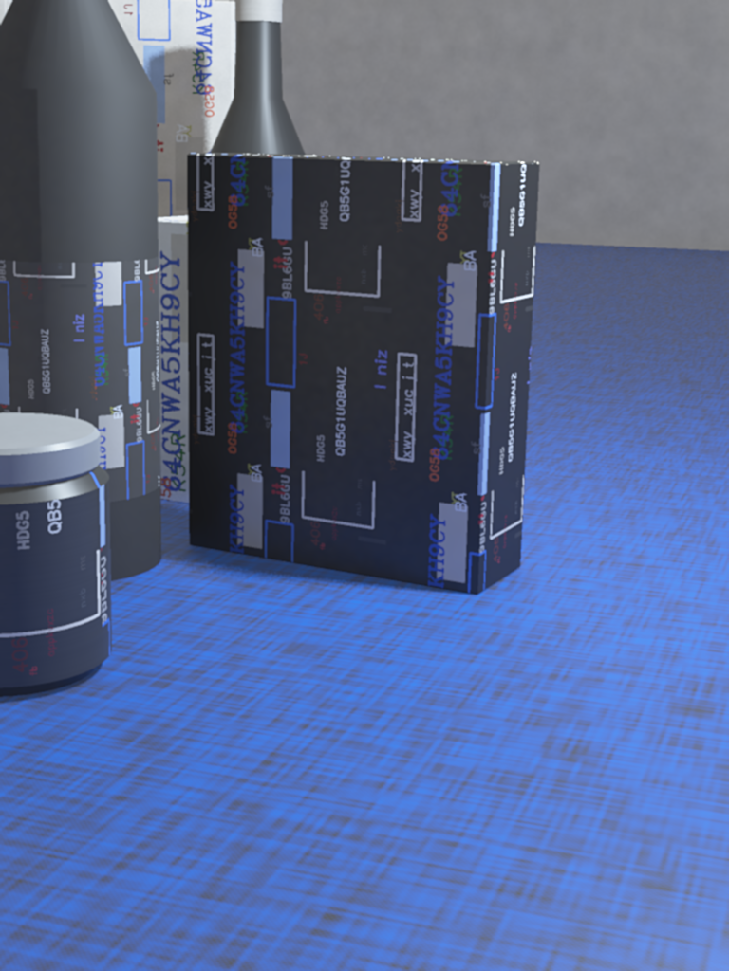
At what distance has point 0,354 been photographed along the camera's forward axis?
702 millimetres

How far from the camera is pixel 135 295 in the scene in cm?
70.6

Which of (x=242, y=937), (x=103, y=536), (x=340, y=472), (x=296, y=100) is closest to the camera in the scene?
(x=242, y=937)

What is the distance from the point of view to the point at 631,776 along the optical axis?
1.698 feet

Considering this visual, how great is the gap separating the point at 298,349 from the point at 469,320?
0.309 feet

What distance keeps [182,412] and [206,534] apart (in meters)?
0.111

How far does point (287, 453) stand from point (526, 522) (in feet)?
0.567

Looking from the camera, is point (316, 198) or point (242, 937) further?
point (316, 198)

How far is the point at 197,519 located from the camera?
0.786m

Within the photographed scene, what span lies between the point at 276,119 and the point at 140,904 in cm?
63.2

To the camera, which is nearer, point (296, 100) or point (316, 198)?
point (316, 198)

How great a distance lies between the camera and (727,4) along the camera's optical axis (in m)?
2.916

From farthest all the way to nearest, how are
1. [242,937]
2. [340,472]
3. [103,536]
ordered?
[340,472], [103,536], [242,937]

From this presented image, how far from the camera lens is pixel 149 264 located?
71.4cm

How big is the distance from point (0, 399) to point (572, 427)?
0.546 metres

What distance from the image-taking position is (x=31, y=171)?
0.675 metres

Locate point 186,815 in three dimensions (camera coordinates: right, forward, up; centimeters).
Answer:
(-5.8, 48.1, -10.7)

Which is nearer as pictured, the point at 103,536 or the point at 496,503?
the point at 103,536

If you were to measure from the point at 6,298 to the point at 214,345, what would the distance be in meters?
0.113

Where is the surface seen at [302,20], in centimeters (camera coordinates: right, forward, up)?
(-13.4, 320.5, 100.5)

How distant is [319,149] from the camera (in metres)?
3.254

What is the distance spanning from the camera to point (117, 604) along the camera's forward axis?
69.2 centimetres

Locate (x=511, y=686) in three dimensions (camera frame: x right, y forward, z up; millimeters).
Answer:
(59, 600, -81)
